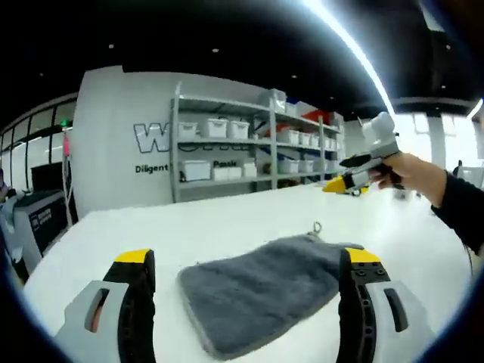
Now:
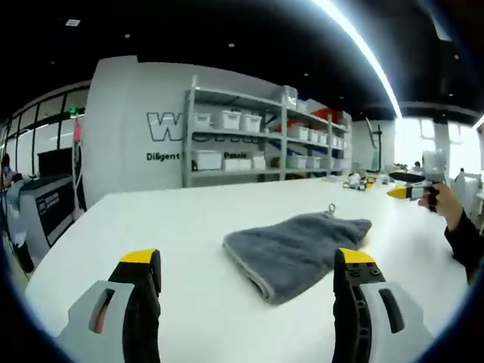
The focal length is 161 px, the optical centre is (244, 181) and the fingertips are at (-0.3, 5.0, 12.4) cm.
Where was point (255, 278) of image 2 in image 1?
[197, 330]
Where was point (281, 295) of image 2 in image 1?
[227, 352]
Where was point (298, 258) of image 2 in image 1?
[258, 306]
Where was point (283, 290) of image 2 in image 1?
[231, 346]
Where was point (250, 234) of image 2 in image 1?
[208, 270]
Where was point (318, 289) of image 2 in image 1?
[280, 342]
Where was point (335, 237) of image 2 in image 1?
[313, 275]
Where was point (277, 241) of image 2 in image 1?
[237, 281]
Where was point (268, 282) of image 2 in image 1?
[209, 337]
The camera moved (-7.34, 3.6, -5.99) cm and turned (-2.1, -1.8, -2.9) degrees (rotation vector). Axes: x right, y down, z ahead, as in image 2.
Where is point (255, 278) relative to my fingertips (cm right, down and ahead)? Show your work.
Same point in image 1: (197, 330)
Lens distortion: too large to triangulate
Depth: about 18.7 cm
Right of the camera: about 1.5 cm
Down from the camera: about 13.1 cm
Offset = (right, down, depth) - fingertips = (1.5, 13.1, 18.7) - (-0.3, 5.0, 12.4) = (1.8, 8.1, 6.3) cm
Between the fingers? no
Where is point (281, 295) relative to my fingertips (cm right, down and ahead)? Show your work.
Same point in image 1: (227, 352)
Lens distortion: too large to triangulate
Depth: about 16.5 cm
Right of the camera: about 4.8 cm
Down from the camera: about 14.7 cm
Offset = (right, down, depth) - fingertips = (4.8, 14.7, 16.5) - (-0.3, 5.0, 12.4) = (5.1, 9.7, 4.1) cm
Between the fingers? no
